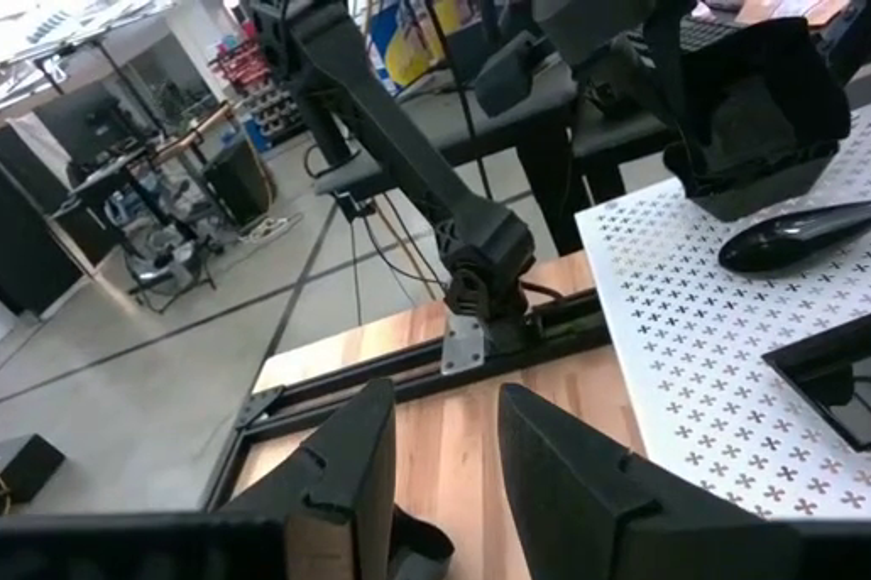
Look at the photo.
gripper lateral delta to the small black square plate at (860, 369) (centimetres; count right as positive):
19
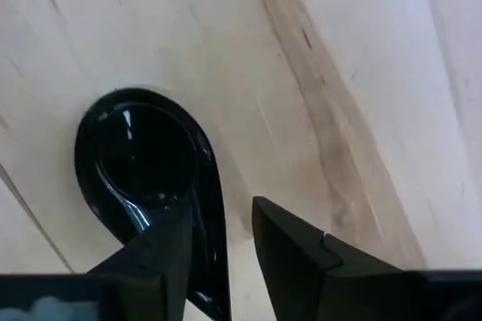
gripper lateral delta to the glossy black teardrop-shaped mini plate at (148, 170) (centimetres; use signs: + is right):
-3
